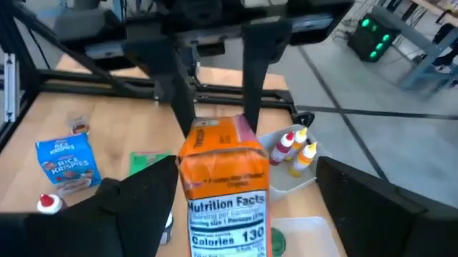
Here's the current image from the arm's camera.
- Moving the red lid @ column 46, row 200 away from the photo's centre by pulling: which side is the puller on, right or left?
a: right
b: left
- b: left
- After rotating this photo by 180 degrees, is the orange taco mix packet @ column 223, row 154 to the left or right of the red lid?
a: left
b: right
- a: left
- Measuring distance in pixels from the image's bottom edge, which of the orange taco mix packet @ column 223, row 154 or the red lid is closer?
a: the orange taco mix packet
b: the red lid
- b: the red lid
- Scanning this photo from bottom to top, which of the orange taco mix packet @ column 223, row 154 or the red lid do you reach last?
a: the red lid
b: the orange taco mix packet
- b: the orange taco mix packet
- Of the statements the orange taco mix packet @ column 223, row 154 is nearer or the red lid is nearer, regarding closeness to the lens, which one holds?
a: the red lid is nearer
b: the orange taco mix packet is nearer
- b: the orange taco mix packet is nearer
